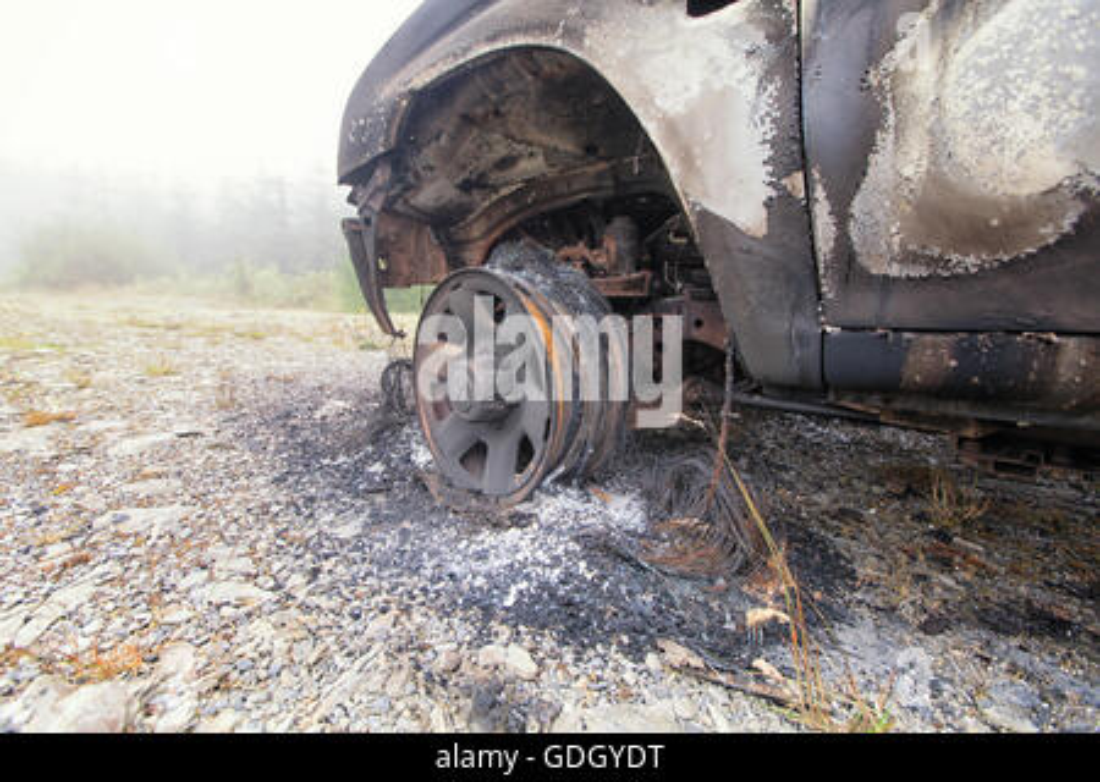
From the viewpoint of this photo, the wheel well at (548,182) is 45.7 in away.
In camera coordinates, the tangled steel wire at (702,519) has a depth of 37.0 in.
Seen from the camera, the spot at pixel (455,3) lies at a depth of 37.0 in.
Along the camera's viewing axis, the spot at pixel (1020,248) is 23.2 in out.
